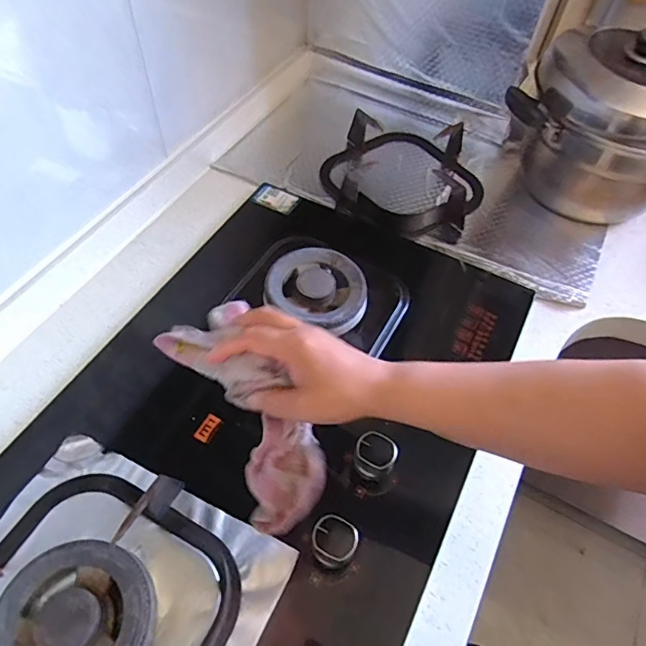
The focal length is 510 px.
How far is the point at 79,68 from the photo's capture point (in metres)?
0.611

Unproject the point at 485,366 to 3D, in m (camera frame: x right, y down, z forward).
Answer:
(0.125, 0.033, 0.389)

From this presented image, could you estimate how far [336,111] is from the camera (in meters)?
1.131

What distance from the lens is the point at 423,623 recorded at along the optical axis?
1.579 ft

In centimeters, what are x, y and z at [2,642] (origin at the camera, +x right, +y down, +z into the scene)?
(-25.6, 25.5, 40.5)

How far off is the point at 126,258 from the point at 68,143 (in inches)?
6.90

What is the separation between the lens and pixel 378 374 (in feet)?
1.297

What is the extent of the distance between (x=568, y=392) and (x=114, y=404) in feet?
1.560

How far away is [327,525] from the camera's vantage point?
0.468m

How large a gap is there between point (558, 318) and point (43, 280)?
714mm

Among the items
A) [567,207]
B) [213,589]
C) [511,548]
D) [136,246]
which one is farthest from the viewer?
[511,548]

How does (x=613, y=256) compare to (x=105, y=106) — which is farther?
(x=613, y=256)

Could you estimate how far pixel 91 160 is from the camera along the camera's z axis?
68.1 cm

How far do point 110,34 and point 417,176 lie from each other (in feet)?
1.812

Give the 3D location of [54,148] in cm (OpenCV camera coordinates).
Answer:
(-32.8, -21.3, 62.2)

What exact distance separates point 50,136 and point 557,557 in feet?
5.327

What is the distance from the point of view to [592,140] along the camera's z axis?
0.749 metres

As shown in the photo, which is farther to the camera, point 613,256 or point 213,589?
point 613,256

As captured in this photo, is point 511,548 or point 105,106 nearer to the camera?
point 105,106

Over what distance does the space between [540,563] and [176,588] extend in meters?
1.398

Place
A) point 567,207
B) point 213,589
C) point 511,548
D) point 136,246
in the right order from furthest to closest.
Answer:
point 511,548
point 567,207
point 136,246
point 213,589

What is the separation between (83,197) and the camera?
0.687 meters

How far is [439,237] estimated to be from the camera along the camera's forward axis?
84.0 cm
